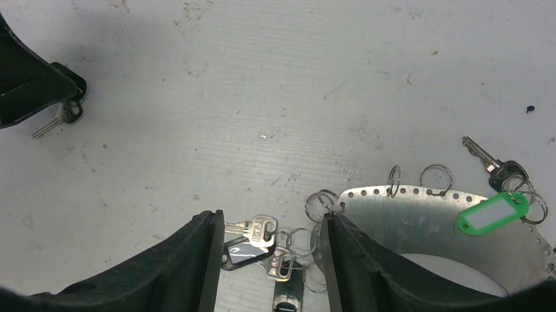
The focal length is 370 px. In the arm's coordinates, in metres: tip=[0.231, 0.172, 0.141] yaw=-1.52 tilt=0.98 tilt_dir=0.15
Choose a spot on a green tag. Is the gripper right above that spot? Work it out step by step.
Green tag: pixel (500, 209)
Spot straight below the gripper: (300, 213)
Offset right in the picture ≈ 0.141 m
Offset up in the picture ≈ 0.004 m
Picture right, in the arm's axes = (cos(yaw), sin(yaw)) = (cos(-1.52), sin(-1.52)) = (0.051, -0.999)
Picture up, in the arm's axes = (-sin(yaw), cos(yaw)) = (0.999, 0.051)
Move = offset right · picture right + offset up · picture up = 0.141 · (0.051, -0.999) + 0.004 · (0.999, 0.051) = (0.011, -0.141) m
Target = tip + move = (0.231, 0.172) + (0.011, -0.141) = (0.242, 0.031) m
Length of the move = √(0.011² + (-0.141)²) = 0.141 m
Lined up (within 0.02 m)? 0.141 ≥ 0.02, so no
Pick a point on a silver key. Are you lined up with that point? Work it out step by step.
Silver key: pixel (252, 228)
Spot straight below the gripper: (300, 213)
Offset right in the picture ≈ -0.038 m
Offset up in the picture ≈ -0.011 m
Picture right, in the arm's axes = (cos(yaw), sin(yaw)) = (cos(-1.52), sin(-1.52)) = (0.051, -0.999)
Picture up, in the arm's axes = (-sin(yaw), cos(yaw)) = (0.999, 0.051)
Move = offset right · picture right + offset up · picture up = -0.038 · (0.051, -0.999) + (-0.011) · (0.999, 0.051) = (-0.013, 0.037) m
Target = tip + move = (0.231, 0.172) + (-0.013, 0.037) = (0.218, 0.209) m
Length of the move = √((-0.013)² + 0.037²) = 0.039 m
Lined up (within 0.02 m)? 0.039 ≥ 0.02, so no
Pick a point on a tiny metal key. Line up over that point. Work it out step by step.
Tiny metal key: pixel (503, 170)
Spot straight below the gripper: (300, 213)
Offset right in the picture ≈ 0.149 m
Offset up in the picture ≈ 0.031 m
Picture right, in the arm's axes = (cos(yaw), sin(yaw)) = (cos(-1.52), sin(-1.52)) = (0.051, -0.999)
Picture up, in the arm's axes = (-sin(yaw), cos(yaw)) = (0.999, 0.051)
Move = offset right · picture right + offset up · picture up = 0.149 · (0.051, -0.999) + 0.031 · (0.999, 0.051) = (0.039, -0.147) m
Target = tip + move = (0.231, 0.172) + (0.039, -0.147) = (0.270, 0.025) m
Length of the move = √(0.039² + (-0.147)²) = 0.152 m
Already lined up (within 0.02 m)? 0.152 ≥ 0.02, so no
